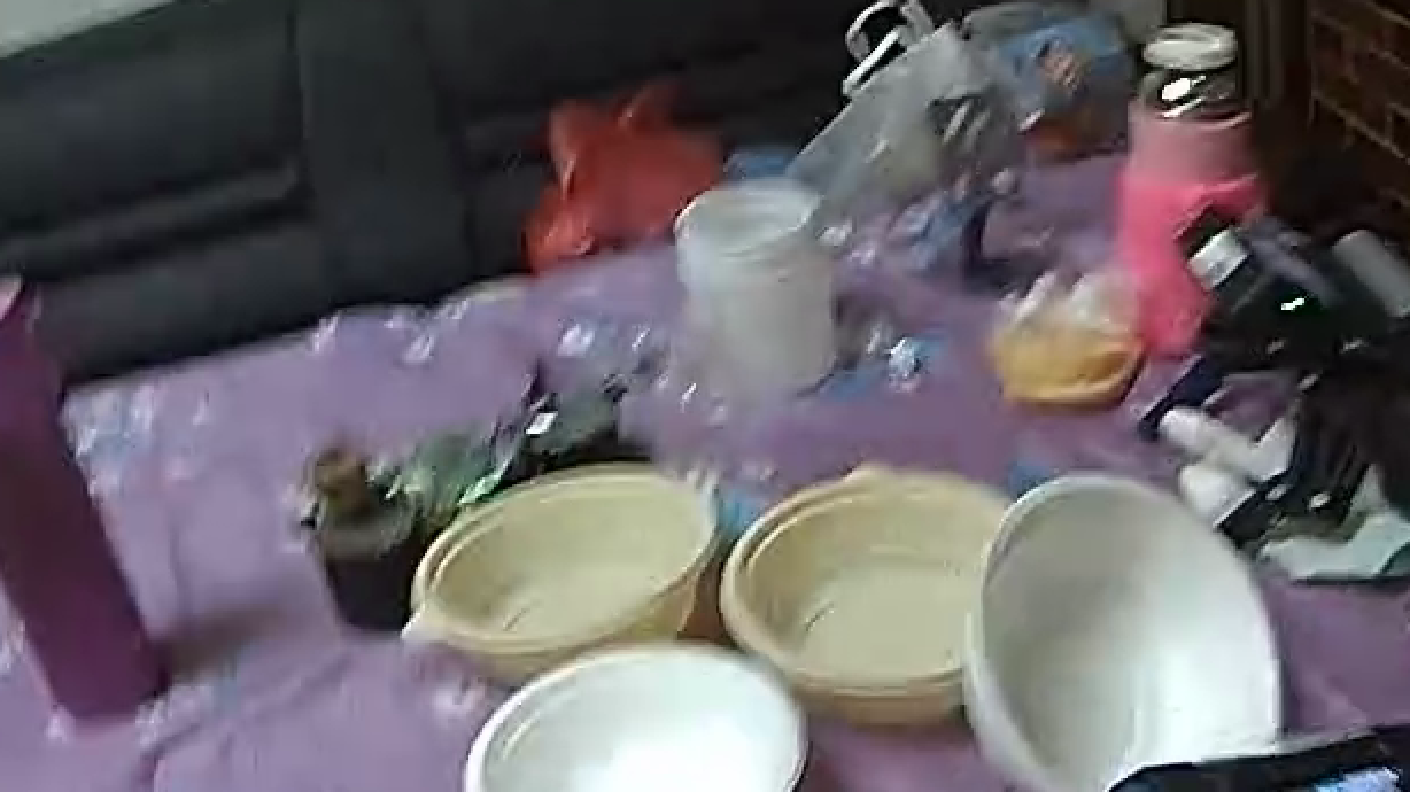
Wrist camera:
Q1. If the white jar were turned to face the tall purple bottle @ (33, 501), would it be facing to the left or right in the photo?
A1. Left

Q2. If your gaze crosses the photo side to side and lands on the white jar earlier than the tall purple bottle @ (33, 501), which edge is it heading toward, right or left?
A2. Left

Q3. If you read the image row by row starting at the top edge, which of the white jar or the tall purple bottle @ (33, 501) comes up first?
A3. The white jar

